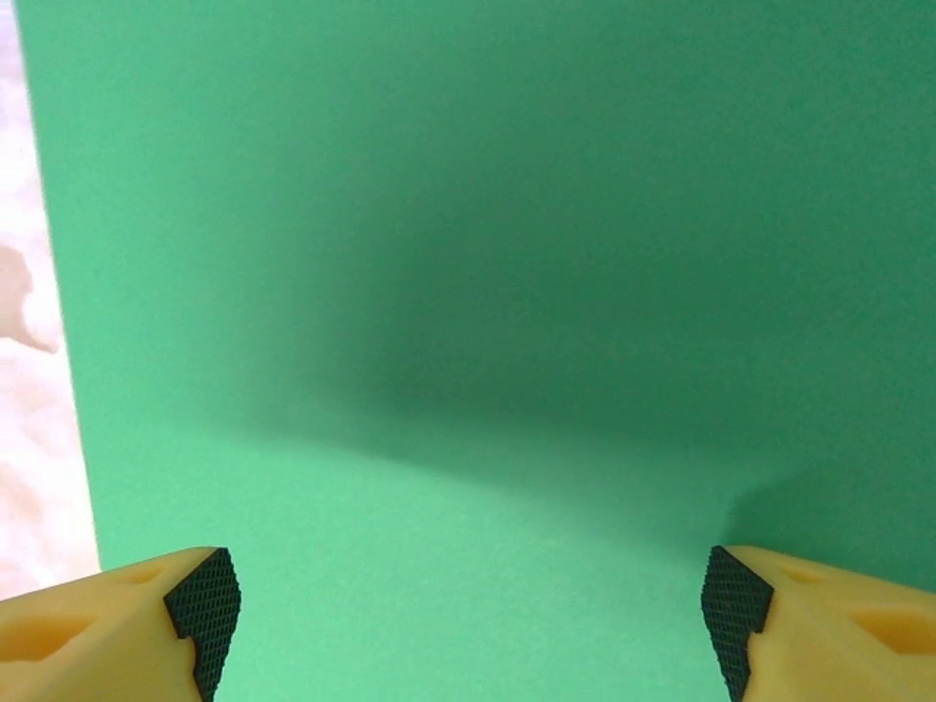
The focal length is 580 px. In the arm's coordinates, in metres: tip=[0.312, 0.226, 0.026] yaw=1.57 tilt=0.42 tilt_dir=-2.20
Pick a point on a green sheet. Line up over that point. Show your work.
Green sheet: at (478, 310)
Where the gripper would land: (501, 526)
Gap right in the image ≈ -0.004 m
Gap up in the image ≈ 0.040 m
Image right, in the arm's axes = (cos(yaw), sin(yaw)) = (cos(1.57), sin(1.57)) = (0.001, 1.000)
Image up, in the arm's axes = (-sin(yaw), cos(yaw)) = (-1.000, 0.001)
Move = gap right × image right + gap up × image up = -0.004 × (0.001, 1.000) + 0.040 × (-1.000, 0.001) = (-0.040, -0.004) m
Target = tip + move = (0.312, 0.226) + (-0.040, -0.004) = (0.272, 0.222) m
Distance to move = √((-0.040)² + (-0.004)²) = 0.040 m
Lined up to begin with (within 0.02 m)? 0.040 ≥ 0.02, so no
